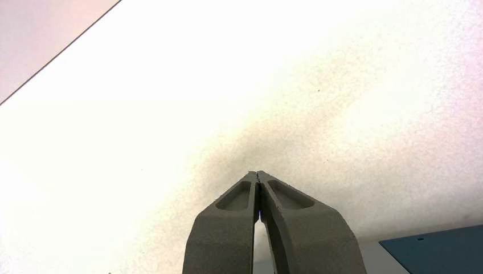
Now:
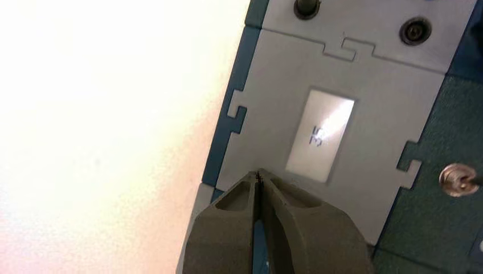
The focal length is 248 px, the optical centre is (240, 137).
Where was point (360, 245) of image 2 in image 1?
on the gripper
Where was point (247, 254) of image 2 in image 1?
on the gripper
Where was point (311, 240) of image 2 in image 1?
on the gripper
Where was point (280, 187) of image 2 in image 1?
on the gripper
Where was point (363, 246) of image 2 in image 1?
on the gripper
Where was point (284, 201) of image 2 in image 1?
on the gripper
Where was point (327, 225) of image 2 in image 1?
on the gripper
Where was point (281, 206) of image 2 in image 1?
on the gripper
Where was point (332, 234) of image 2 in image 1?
on the gripper
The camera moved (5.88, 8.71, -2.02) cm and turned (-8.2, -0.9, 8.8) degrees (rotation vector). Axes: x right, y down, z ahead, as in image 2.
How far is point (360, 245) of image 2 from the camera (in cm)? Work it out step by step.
In image 1: it moves with the camera, so can't triangulate
Depth ≈ 7.0 cm
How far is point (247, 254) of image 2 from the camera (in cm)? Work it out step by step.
In image 1: it moves with the camera, so can't triangulate
Depth ≈ 6.9 cm
